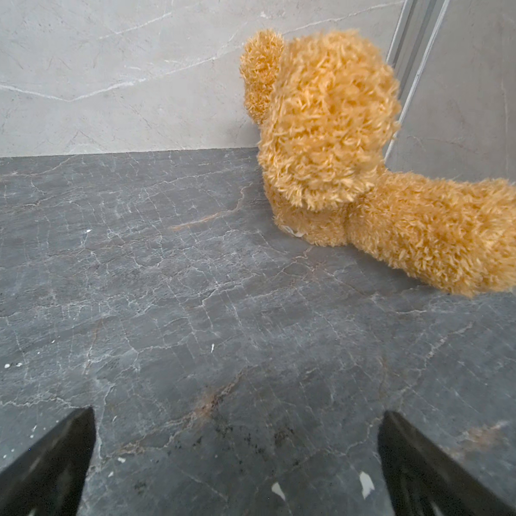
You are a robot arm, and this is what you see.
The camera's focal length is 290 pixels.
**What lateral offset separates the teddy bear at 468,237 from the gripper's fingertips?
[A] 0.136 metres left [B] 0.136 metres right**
B

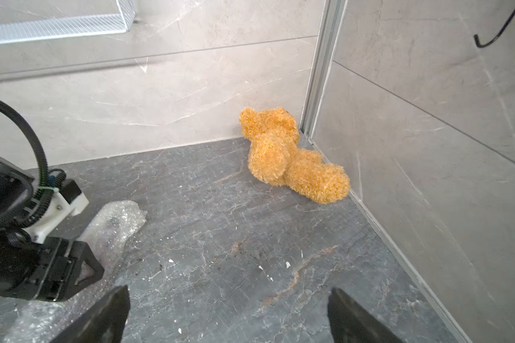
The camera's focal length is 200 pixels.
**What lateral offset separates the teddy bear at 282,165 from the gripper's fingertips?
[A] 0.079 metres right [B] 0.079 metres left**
A

